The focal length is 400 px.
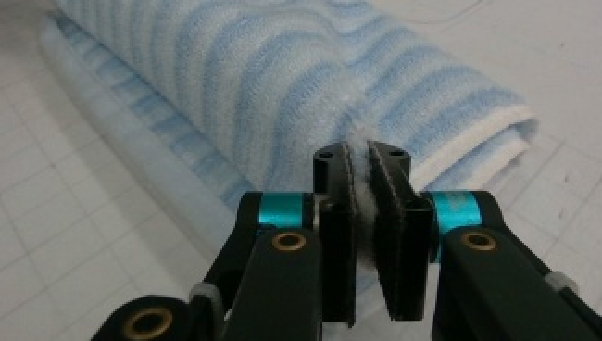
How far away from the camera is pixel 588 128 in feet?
0.573

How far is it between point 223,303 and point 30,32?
27.9 centimetres

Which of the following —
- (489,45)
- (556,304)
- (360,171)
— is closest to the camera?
(556,304)

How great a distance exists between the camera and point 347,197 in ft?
0.265

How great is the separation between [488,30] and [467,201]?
0.189 metres

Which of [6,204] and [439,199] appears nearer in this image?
[439,199]

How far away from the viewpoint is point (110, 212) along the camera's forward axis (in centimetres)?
16.6

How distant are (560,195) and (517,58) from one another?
0.300ft

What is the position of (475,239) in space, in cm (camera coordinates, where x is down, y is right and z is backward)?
(1.2, 3.0, -6.8)

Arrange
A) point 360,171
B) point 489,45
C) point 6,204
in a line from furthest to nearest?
point 489,45
point 6,204
point 360,171

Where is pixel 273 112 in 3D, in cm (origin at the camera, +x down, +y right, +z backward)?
(-2.0, -0.9, -13.5)

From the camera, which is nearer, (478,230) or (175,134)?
(478,230)

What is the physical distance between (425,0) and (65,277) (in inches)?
9.72

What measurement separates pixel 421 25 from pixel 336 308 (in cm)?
20.5

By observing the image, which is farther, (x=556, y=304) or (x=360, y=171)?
(x=360, y=171)

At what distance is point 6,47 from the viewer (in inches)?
10.04

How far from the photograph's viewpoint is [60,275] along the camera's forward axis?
5.89 inches

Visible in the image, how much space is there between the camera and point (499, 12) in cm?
24.1

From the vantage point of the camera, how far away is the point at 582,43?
0.215 metres

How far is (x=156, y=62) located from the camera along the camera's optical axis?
0.179 metres

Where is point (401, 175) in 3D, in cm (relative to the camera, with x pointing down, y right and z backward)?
(0.1, 2.1, -8.6)

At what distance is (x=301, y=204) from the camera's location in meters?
0.082
